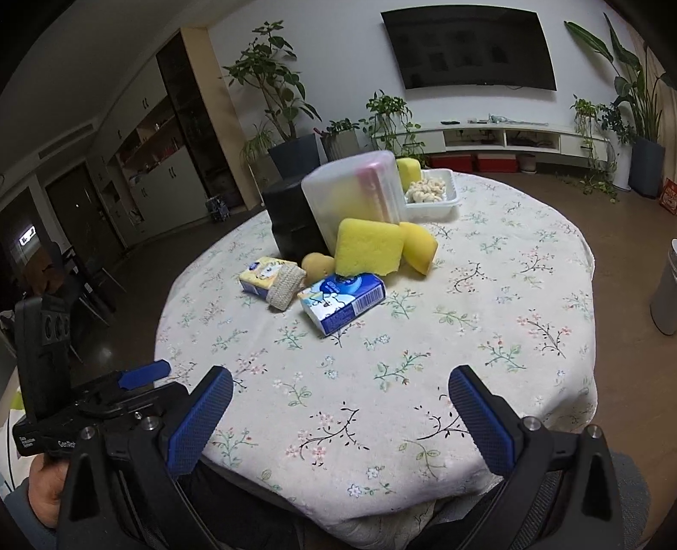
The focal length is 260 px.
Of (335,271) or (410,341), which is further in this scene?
(335,271)

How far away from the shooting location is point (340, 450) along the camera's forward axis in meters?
0.150

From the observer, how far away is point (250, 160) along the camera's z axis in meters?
2.339

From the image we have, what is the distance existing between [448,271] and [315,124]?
223.1cm

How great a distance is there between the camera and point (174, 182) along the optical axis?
8.543 ft

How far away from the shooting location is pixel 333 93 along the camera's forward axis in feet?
6.123

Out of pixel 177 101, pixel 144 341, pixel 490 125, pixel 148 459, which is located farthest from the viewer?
pixel 177 101

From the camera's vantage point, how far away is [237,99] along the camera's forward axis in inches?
84.06

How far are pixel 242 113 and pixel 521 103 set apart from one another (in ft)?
8.544

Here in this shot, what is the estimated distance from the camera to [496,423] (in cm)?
6.3

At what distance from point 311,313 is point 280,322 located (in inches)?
1.98

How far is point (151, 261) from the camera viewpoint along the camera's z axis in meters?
2.512

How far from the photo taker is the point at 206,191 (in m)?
2.565

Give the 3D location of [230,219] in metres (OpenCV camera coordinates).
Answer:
(-1.128, -0.593, 2.541)

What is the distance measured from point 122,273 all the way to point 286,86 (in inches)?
122.16

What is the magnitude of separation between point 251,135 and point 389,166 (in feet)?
8.680

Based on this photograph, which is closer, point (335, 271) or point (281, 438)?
point (281, 438)

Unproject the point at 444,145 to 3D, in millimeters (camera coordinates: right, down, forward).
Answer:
(774, -964, 1656)

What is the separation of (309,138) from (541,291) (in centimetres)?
217.6

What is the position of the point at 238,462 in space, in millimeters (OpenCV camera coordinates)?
(-77, 141, 151)

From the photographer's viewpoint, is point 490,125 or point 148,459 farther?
point 490,125

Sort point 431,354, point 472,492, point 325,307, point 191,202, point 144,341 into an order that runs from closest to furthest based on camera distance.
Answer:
point 472,492 < point 431,354 < point 325,307 < point 144,341 < point 191,202

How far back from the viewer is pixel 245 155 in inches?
88.72
